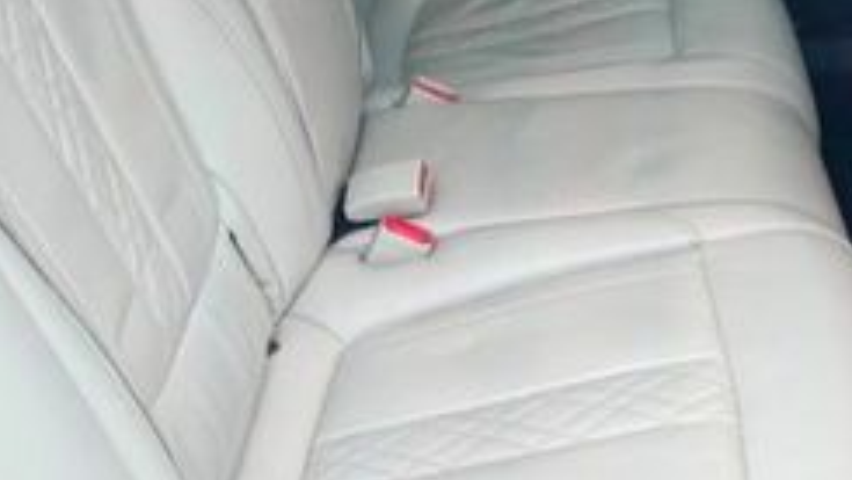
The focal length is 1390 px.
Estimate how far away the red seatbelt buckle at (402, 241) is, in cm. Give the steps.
Opposite edges: (366, 244), (438, 240)
Real size ≈ 6.5 cm
Apparent size = sqrt((438 - 366)^2 + (244 - 240)^2) = 72 px
Distance from the camera = focal length * real size / apparent size = 1390 * 6.5 / 72 = 125.5 cm
